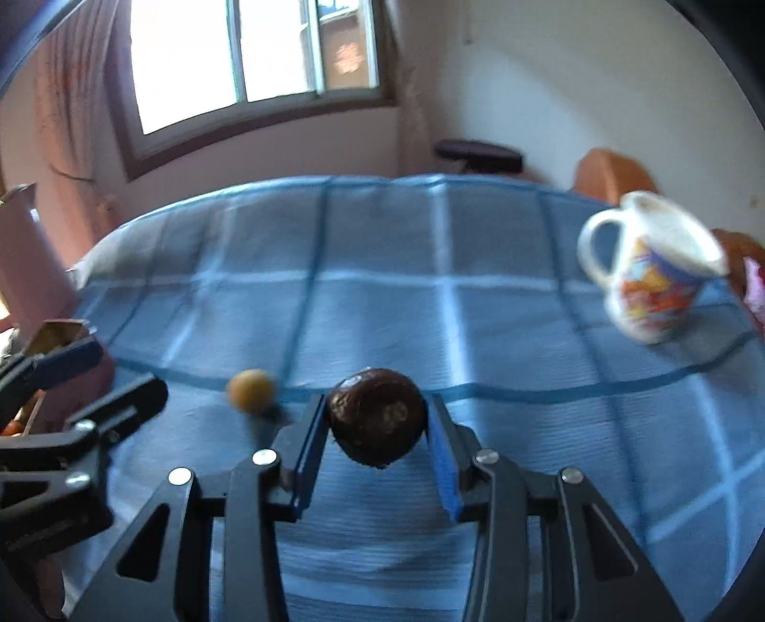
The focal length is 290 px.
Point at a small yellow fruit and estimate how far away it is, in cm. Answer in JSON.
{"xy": [251, 389], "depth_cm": 14.4}
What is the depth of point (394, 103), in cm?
170.7
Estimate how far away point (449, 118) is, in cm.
187.2
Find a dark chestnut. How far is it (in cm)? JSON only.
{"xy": [376, 406], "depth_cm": 10.6}
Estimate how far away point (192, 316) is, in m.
0.214
